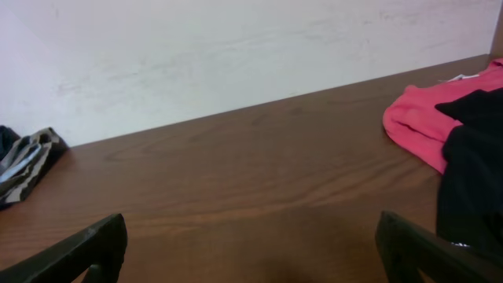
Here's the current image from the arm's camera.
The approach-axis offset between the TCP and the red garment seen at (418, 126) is 290 millimetres.
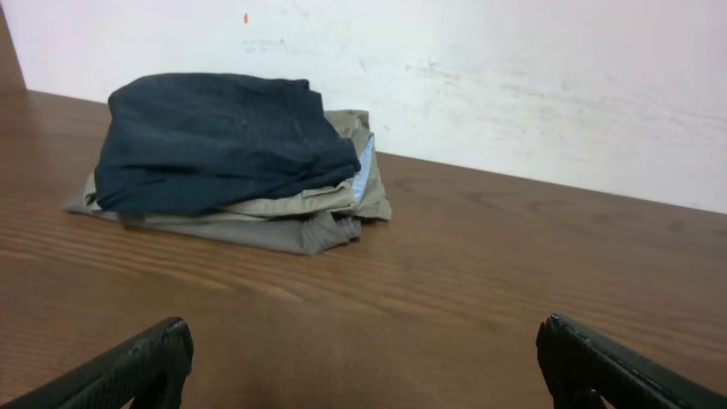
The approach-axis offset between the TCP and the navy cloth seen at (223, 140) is 300 millimetres.
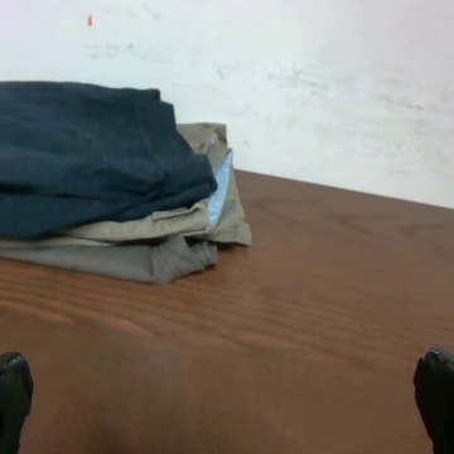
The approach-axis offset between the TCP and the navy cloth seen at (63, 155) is 299 millimetres.
